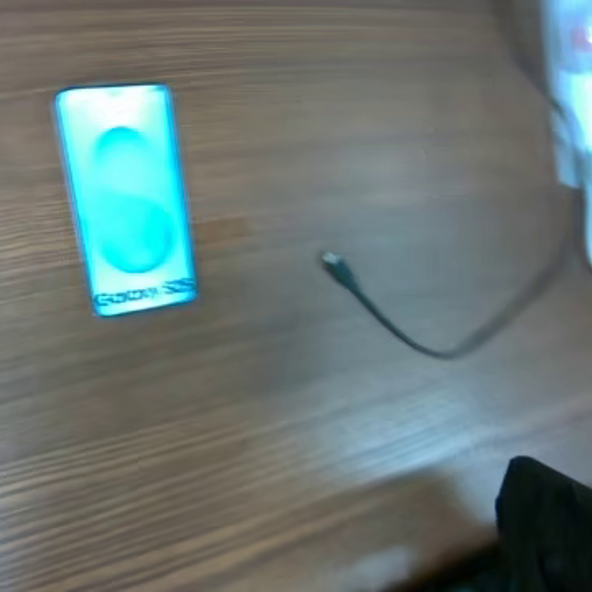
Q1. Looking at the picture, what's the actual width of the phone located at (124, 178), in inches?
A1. About 2.9 inches

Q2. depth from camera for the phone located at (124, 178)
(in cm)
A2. About 34.7 centimetres

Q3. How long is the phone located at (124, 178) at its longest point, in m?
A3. About 0.145 metres

